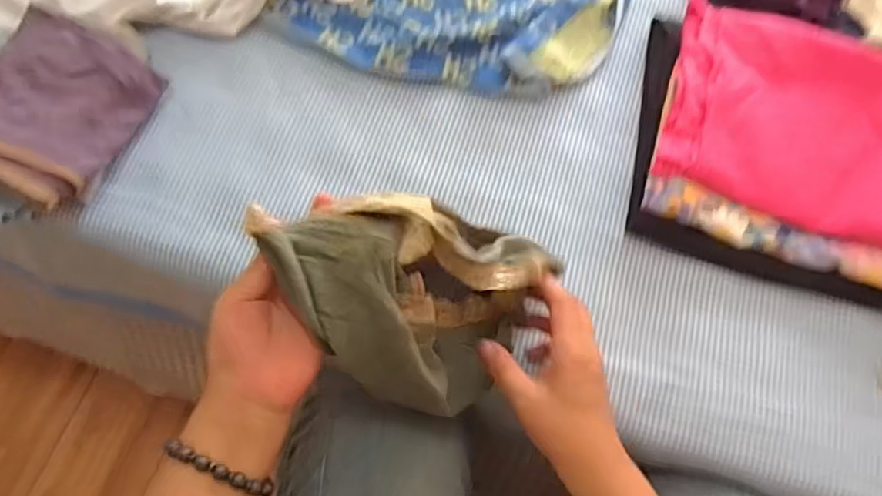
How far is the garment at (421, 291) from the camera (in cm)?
42.8
